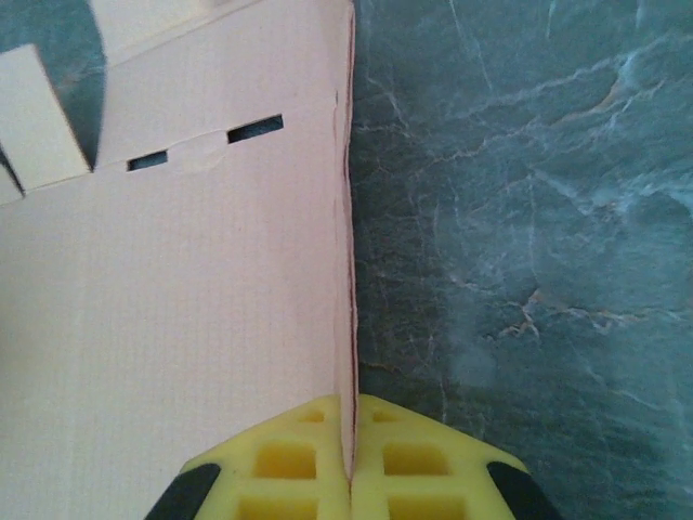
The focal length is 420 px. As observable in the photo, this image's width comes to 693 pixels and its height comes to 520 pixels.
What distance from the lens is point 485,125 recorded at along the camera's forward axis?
10.5cm

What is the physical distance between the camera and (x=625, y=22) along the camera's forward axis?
0.096 m

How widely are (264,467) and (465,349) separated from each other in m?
0.052

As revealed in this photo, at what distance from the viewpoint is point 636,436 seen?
8.4 centimetres

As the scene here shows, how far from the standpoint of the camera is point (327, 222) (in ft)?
0.380

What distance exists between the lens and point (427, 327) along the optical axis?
102 mm

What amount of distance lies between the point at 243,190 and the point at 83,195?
72 millimetres

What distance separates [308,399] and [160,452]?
51 millimetres

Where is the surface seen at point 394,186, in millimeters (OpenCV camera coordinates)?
(11, -18, 111)

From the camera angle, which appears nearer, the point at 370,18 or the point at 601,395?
the point at 601,395

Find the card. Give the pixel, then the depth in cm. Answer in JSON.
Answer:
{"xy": [195, 303], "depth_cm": 12.8}

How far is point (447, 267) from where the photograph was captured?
0.103 m

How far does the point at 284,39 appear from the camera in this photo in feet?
0.428

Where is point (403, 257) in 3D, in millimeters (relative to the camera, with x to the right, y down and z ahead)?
(13, 0, 107)

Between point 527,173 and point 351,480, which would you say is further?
point 527,173

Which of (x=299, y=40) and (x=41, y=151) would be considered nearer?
(x=299, y=40)

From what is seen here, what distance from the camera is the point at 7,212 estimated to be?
0.559ft

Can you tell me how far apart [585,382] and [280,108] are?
0.107 metres
